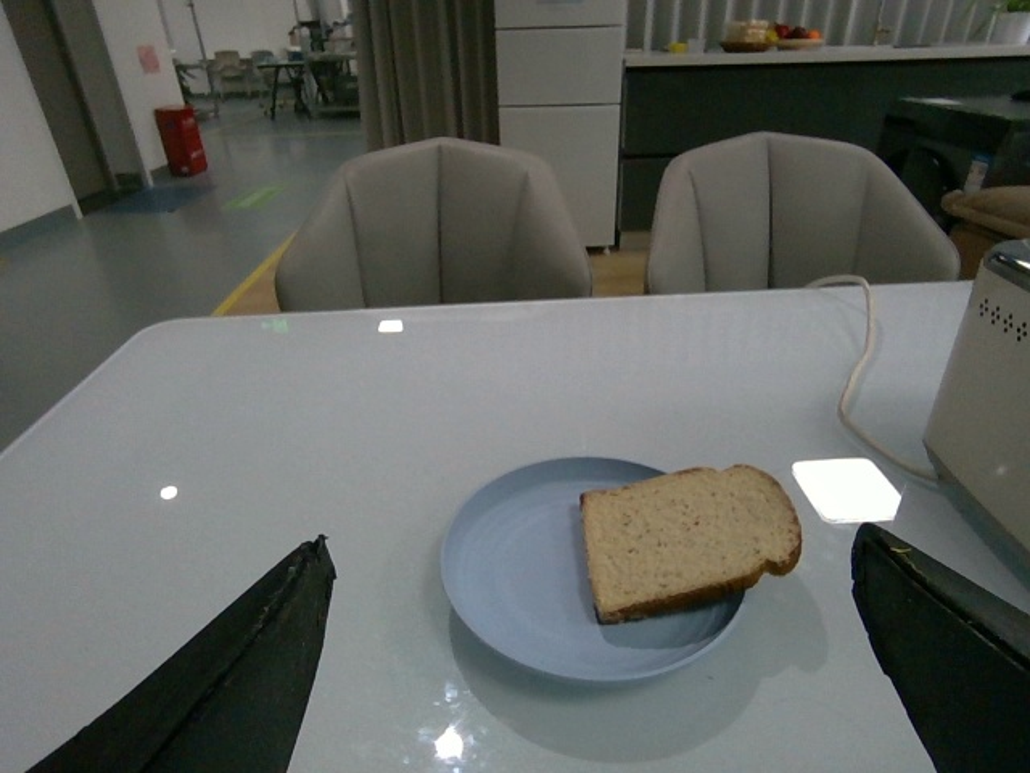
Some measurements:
Measured across, the bread comes to 132 millimetres.
The actual distance between the plate at (512, 559) and the bread at (678, 540) is close to 113 millimetres.
